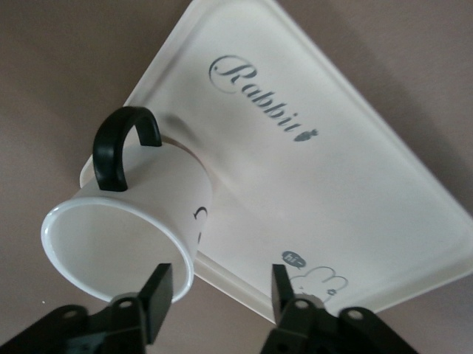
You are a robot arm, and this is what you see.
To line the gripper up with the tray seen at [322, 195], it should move 7.7 cm right and 4.4 cm up.
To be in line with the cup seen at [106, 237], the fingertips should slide 8.8 cm left.
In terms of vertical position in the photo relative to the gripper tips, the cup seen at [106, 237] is further up.
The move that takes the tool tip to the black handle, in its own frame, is 5.7 cm left, 8.8 cm up and 0.4 cm back.
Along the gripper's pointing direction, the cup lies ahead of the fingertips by 4.8 cm.
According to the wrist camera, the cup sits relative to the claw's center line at 1.5 cm up.
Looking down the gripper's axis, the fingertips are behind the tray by 7.0 cm.
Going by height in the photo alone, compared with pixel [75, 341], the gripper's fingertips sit higher.
